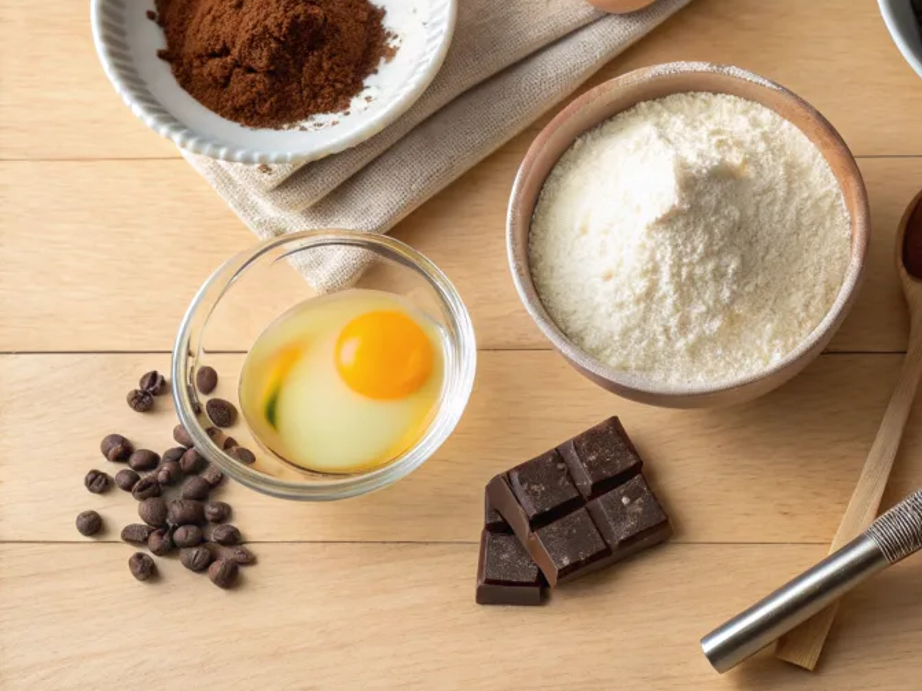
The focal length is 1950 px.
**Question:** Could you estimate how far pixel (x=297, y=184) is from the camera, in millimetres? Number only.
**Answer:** 794

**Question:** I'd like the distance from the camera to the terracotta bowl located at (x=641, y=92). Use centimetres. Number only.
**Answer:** 76.7

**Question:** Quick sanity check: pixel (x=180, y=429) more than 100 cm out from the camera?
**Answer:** No

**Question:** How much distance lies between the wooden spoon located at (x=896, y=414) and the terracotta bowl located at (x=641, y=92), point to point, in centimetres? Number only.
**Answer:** 16.1

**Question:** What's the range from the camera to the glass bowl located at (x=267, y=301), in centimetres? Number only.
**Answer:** 78.3

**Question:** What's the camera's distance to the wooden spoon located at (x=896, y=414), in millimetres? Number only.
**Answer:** 766

